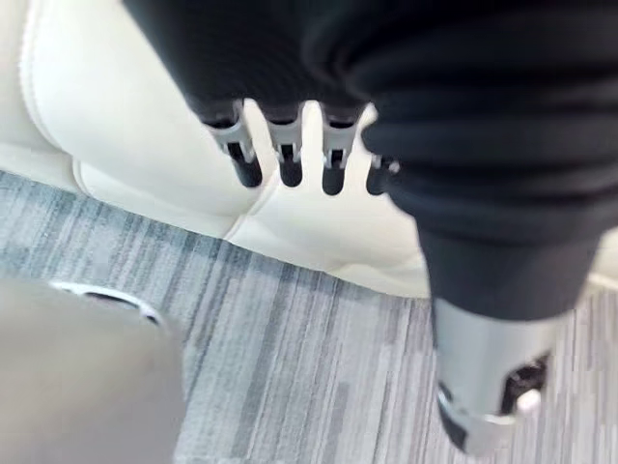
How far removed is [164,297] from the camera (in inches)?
21.34

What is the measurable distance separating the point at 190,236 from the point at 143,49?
0.39m

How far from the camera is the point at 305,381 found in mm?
631

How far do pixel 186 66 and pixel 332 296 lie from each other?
654 millimetres

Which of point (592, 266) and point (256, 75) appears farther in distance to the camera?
point (256, 75)

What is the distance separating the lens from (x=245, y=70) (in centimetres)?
6.8

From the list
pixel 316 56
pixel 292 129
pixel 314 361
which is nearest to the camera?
pixel 316 56

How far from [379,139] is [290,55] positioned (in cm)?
2.6

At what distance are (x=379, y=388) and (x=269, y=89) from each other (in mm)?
770

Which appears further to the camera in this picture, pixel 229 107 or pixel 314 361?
pixel 314 361

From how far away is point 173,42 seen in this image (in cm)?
6.1

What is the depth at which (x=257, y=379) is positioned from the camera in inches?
23.00

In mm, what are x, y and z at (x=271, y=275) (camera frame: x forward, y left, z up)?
(638, 98, -74)

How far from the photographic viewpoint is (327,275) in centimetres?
70.0

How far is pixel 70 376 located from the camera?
0.15 meters

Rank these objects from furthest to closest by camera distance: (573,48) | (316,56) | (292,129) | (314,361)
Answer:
(314,361) → (292,129) → (316,56) → (573,48)

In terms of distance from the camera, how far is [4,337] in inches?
5.38

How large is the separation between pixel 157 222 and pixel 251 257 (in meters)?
0.19

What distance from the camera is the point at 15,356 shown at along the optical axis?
13.4cm

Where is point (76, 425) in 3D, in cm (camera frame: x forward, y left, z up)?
(14.4, 11.9, -9.2)

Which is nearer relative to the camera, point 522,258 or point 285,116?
point 522,258

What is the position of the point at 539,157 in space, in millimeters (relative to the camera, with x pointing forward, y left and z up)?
(41, -31, 12)

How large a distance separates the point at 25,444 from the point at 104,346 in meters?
0.06
